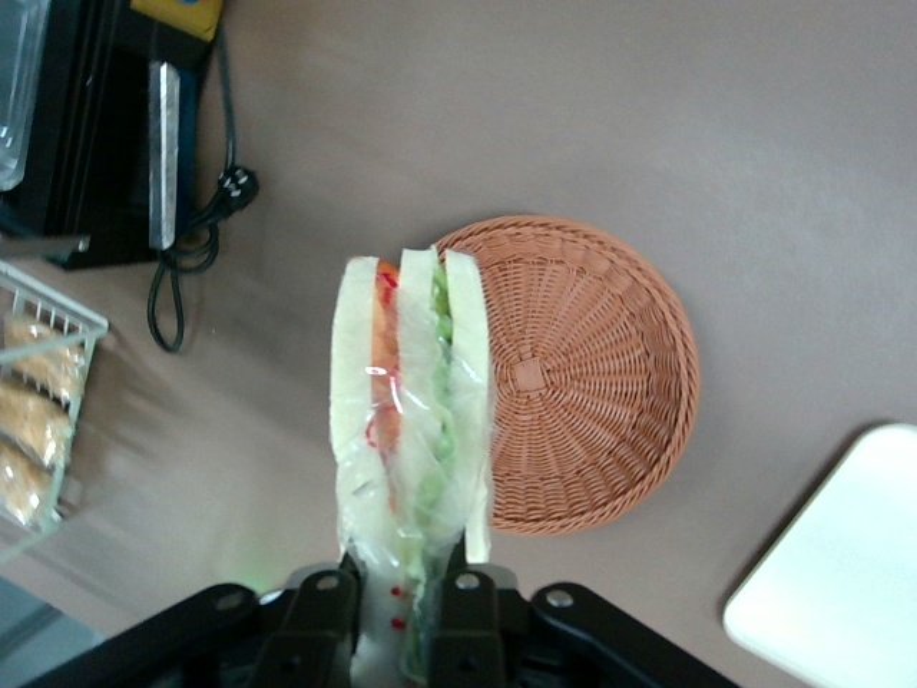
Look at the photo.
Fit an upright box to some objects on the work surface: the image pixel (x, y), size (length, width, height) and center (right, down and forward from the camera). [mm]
1. black power cord: [237, 185]; [322, 90, 25]; [-253, -141, 572] mm

